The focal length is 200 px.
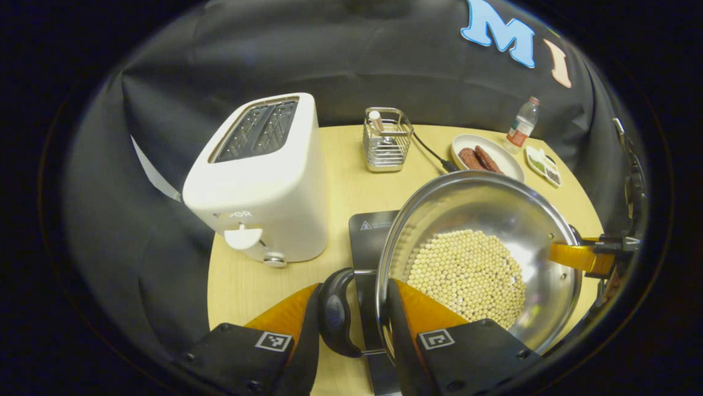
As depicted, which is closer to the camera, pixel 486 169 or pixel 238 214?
pixel 238 214

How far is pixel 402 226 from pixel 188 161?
71.5 centimetres

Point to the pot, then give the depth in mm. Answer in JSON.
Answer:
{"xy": [480, 256], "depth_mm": 199}

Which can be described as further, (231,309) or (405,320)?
(231,309)

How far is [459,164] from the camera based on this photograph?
1.241ft

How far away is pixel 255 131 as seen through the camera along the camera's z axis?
0.604ft

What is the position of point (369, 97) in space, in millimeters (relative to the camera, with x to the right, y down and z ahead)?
(44, -288, 428)

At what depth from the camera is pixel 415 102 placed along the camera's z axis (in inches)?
17.51

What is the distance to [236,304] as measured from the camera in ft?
0.668

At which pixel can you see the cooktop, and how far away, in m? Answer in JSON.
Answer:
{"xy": [370, 233], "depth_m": 0.237}

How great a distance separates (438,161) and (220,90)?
1.879 feet

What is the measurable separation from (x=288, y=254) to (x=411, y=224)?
0.482 feet

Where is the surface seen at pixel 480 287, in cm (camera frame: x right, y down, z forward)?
(15.4, 12.1, 17.0)

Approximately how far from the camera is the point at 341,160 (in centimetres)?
40.3

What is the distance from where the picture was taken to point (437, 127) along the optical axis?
0.508 metres

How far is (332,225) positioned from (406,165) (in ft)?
0.716

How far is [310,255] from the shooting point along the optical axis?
24.0 centimetres

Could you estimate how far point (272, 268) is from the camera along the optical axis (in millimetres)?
247

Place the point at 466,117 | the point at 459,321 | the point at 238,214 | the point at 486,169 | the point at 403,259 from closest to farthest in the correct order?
the point at 459,321 < the point at 238,214 < the point at 403,259 < the point at 486,169 < the point at 466,117
